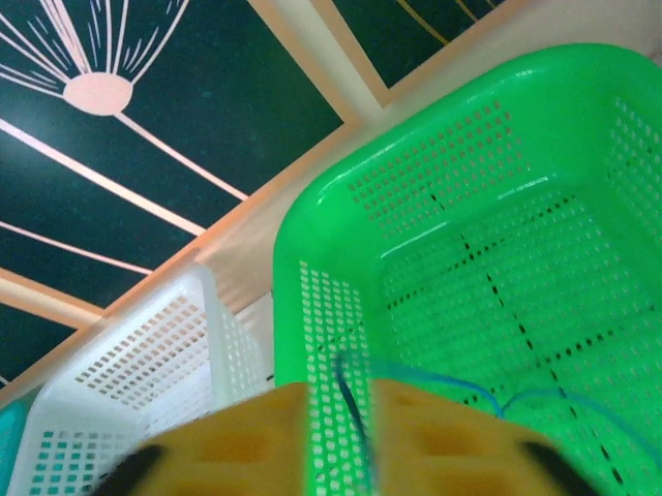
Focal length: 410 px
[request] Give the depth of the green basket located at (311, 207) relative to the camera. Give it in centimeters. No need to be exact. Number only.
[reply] 33
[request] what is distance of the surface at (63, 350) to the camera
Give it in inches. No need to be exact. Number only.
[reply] 18
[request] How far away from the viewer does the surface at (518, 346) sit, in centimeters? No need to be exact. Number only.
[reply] 28
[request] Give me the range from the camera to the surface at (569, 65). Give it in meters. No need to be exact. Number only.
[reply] 0.25
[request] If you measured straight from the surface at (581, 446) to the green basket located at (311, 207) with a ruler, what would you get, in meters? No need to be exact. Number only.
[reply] 0.24
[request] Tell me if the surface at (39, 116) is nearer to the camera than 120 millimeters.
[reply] no
